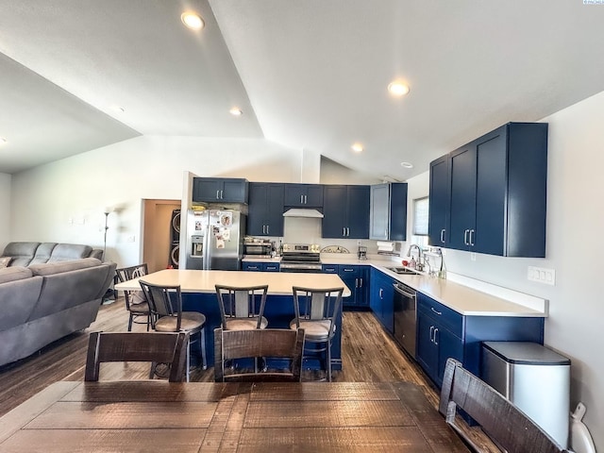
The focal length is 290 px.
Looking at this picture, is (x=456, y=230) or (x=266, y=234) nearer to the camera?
(x=456, y=230)

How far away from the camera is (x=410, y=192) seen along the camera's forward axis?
15.4 ft

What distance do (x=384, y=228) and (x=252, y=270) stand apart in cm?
239

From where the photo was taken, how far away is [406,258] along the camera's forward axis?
187 inches

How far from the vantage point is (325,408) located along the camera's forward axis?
1.04 meters

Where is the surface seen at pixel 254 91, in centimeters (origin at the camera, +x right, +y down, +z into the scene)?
(-58, -164, 347)

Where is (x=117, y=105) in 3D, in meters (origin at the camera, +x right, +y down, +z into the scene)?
(-2.76, -1.81, 4.29)

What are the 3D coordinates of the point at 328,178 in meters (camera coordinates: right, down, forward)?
(0.54, -0.96, 5.75)

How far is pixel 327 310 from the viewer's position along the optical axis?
2512 millimetres

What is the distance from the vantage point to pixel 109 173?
5.71 metres

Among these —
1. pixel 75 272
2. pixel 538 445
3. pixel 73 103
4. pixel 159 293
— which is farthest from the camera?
pixel 73 103

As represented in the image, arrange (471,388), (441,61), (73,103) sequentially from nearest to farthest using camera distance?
(471,388) < (441,61) < (73,103)

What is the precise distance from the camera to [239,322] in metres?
2.39

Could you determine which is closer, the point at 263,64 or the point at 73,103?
the point at 263,64

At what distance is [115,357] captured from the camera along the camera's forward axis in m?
1.24

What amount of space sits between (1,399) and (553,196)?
14.6 feet

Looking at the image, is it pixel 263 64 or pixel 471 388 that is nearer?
pixel 471 388

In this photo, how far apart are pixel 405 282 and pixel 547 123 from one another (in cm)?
190

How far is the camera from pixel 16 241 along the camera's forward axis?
5.86m

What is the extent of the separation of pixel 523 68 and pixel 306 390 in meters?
2.14

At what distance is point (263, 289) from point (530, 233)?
6.65 ft

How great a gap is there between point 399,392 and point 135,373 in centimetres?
266

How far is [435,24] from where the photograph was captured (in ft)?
5.30
